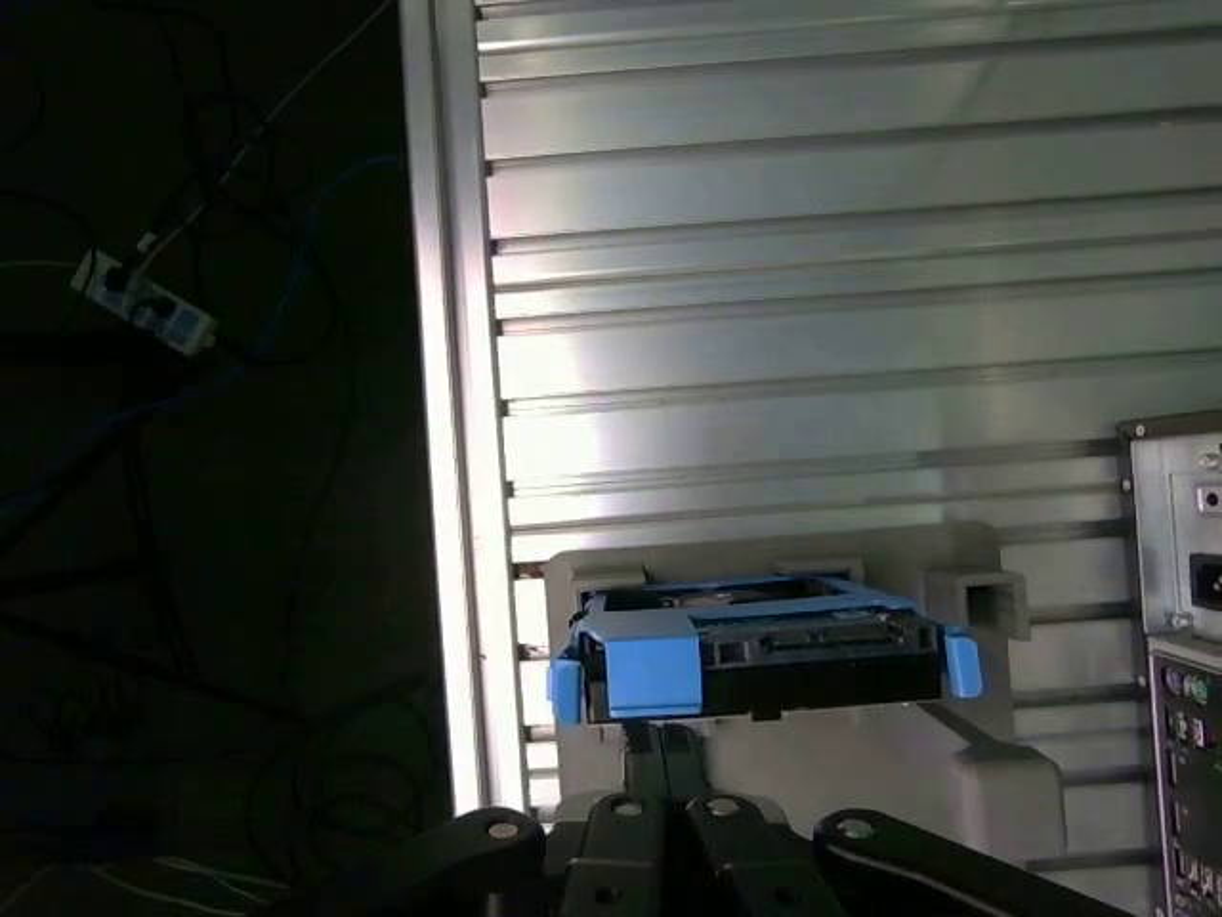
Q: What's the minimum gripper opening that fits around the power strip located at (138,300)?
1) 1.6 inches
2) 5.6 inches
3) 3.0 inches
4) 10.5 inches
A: 3
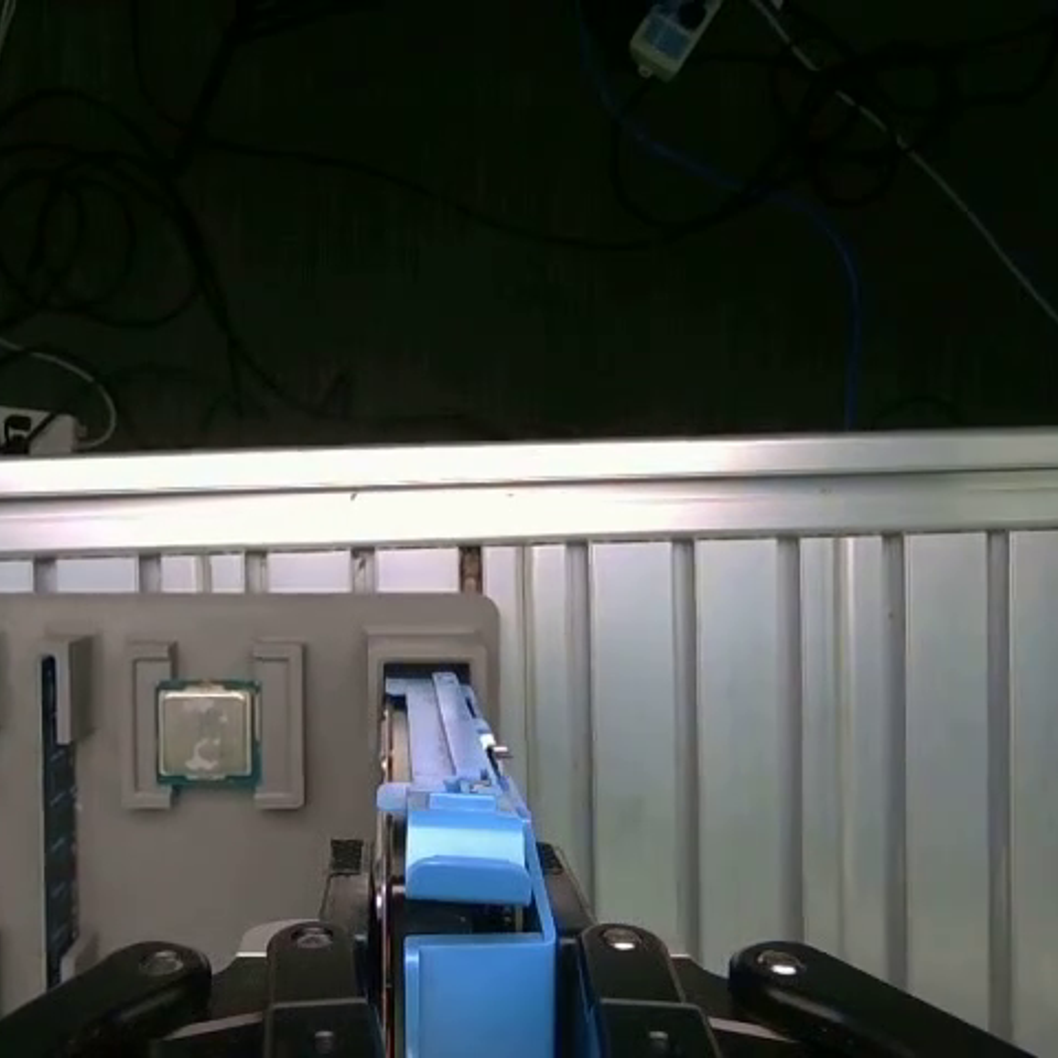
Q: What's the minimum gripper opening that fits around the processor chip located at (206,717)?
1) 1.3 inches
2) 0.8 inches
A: 1
